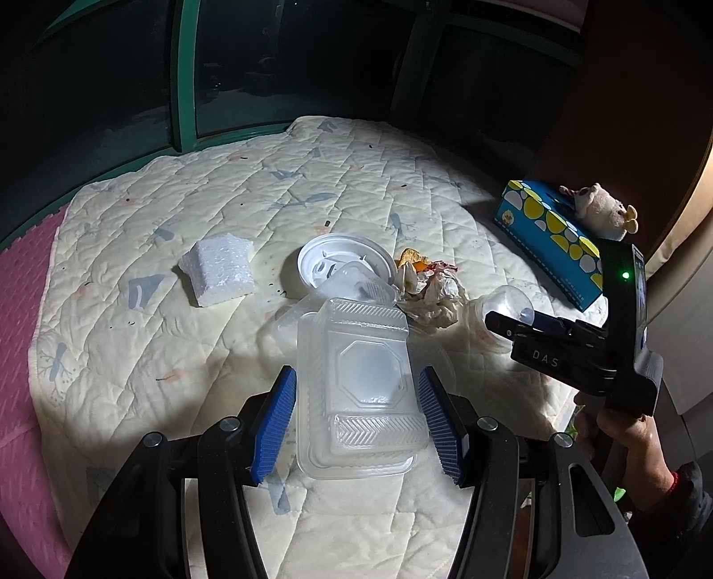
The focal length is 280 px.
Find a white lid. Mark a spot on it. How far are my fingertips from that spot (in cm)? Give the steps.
Where the fingertips would meet: at (354, 374), depth ≈ 13.1 cm
White lid: at (325, 254), depth ≈ 28.7 cm
Ahead = object depth - fingertip depth = 28.7 - 13.1 = 15.6 cm
Right of the fingertips ≈ -3.1 cm
Down from the fingertips ≈ -8.6 cm
Straight-line distance = sqrt(ahead^2 + right^2 + down^2) = sqrt(15.6^2 + (-3.1)^2 + (-8.6)^2) = 18.1 cm
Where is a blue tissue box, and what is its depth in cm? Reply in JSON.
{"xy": [533, 214], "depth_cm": 33.3}
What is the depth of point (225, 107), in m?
0.43
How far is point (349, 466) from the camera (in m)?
0.10
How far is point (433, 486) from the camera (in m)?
0.16
